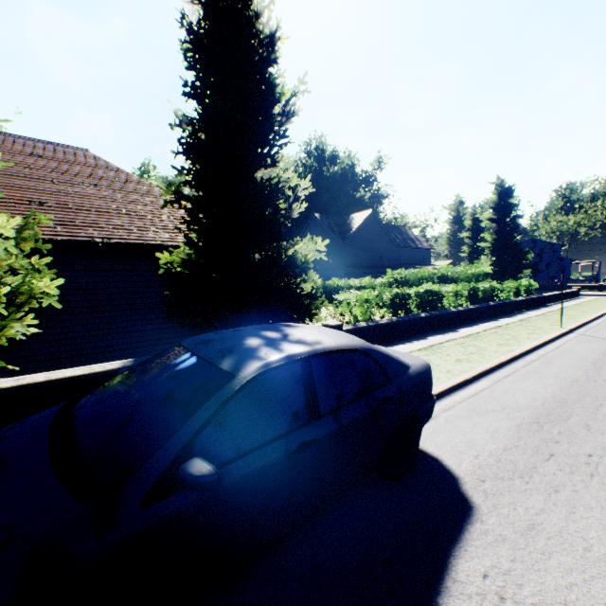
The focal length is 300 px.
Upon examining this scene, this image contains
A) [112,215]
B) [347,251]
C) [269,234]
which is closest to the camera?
[269,234]

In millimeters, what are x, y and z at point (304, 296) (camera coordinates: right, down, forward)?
(38, -163, 8031)

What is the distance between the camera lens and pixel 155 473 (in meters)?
1.74

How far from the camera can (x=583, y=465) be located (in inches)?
137

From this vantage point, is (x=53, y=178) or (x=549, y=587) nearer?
(x=549, y=587)

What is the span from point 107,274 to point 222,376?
822 centimetres

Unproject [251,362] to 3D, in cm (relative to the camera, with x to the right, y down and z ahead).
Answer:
(-41, 47, 242)

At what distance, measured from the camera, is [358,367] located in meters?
2.99

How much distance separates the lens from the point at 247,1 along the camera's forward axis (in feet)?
23.8

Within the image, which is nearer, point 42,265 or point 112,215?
point 42,265

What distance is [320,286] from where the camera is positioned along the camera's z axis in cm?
2848

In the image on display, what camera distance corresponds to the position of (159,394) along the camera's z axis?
2.29 metres

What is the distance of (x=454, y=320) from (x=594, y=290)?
123ft

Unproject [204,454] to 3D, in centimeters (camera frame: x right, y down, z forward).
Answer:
(-63, 96, 192)

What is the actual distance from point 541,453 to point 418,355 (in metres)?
4.52

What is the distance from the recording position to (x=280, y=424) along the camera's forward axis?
7.54ft

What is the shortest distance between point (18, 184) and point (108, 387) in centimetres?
1004

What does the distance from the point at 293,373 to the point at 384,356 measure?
4.11 ft

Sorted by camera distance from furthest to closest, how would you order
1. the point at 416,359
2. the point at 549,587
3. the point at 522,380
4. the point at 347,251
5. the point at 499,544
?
the point at 347,251 > the point at 522,380 > the point at 416,359 > the point at 499,544 > the point at 549,587

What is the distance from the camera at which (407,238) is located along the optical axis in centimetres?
4825

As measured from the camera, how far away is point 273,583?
2.23 metres

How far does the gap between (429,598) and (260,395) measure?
180cm

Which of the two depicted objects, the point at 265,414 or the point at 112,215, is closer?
the point at 265,414
